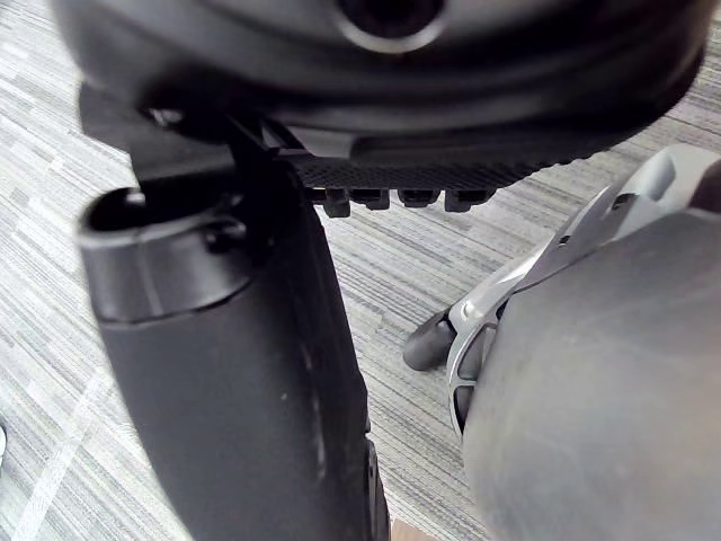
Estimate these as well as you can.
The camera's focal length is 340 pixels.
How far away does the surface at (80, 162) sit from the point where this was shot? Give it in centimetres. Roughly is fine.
77
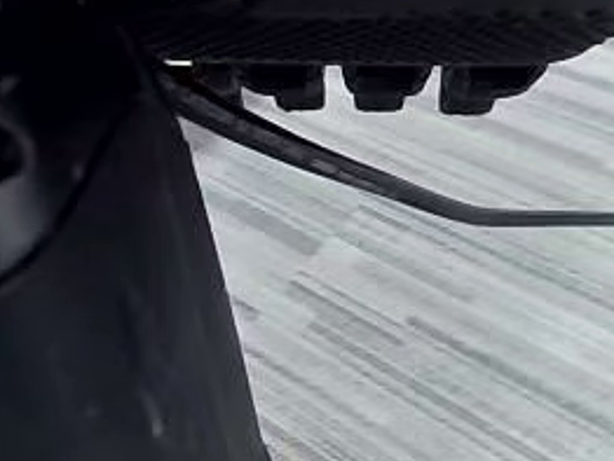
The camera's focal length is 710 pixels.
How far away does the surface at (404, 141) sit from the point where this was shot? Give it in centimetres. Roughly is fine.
98
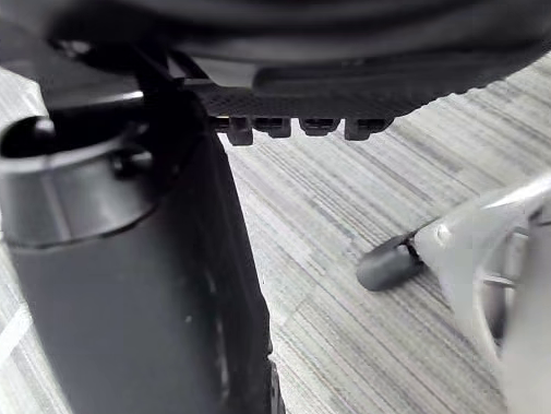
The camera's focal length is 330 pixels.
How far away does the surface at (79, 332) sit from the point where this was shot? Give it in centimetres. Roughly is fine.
5
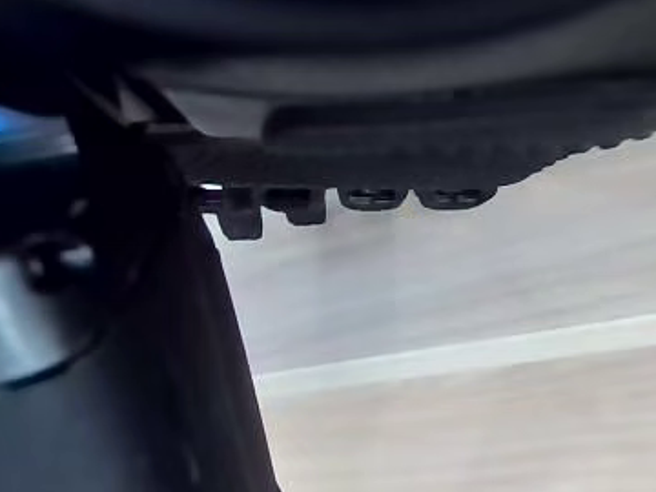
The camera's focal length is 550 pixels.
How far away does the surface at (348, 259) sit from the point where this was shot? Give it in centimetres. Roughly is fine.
18
